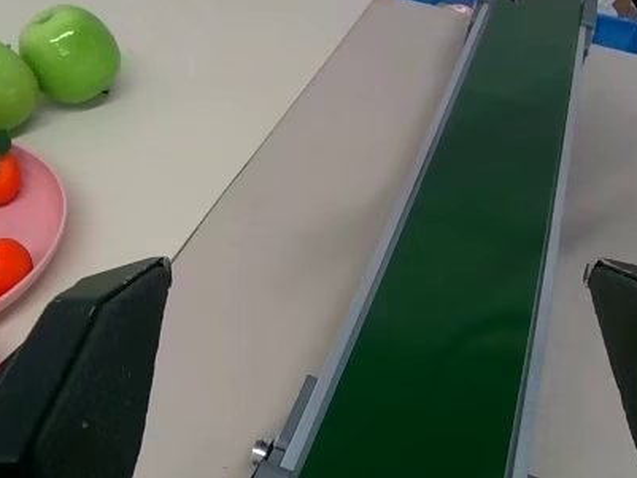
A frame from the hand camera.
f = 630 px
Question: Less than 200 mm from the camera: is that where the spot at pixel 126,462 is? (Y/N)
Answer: Y

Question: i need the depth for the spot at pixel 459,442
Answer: The spot at pixel 459,442 sits about 256 mm away.

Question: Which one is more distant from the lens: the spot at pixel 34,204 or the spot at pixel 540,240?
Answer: The spot at pixel 34,204.

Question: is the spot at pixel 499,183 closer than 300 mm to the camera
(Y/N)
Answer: N

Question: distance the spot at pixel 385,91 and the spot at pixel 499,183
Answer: Roughly 217 mm in a straight line.

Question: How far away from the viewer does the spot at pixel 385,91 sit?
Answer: I'd estimate 564 mm.

